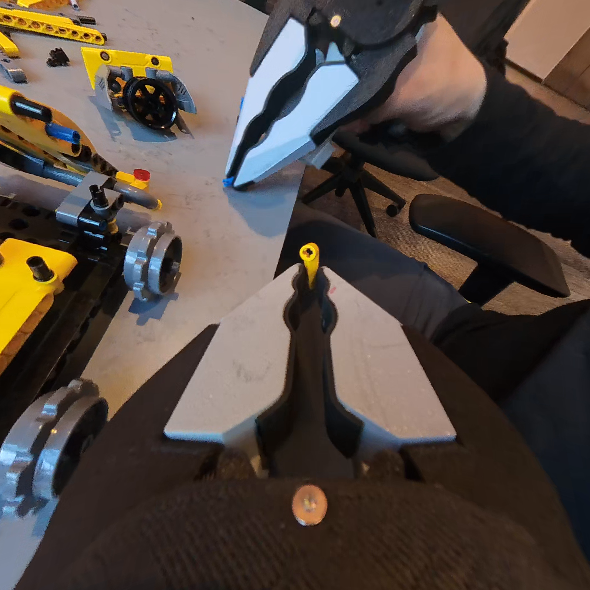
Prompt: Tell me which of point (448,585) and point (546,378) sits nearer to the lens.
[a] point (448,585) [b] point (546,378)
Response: [a] point (448,585)

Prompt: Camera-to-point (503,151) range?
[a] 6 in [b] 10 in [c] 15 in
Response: [b] 10 in

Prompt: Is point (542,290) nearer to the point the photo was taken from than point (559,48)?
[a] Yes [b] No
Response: [a] Yes

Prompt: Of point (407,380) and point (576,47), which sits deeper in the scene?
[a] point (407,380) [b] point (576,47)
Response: [b] point (576,47)

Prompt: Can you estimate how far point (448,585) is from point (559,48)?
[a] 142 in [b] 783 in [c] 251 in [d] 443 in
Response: [c] 251 in

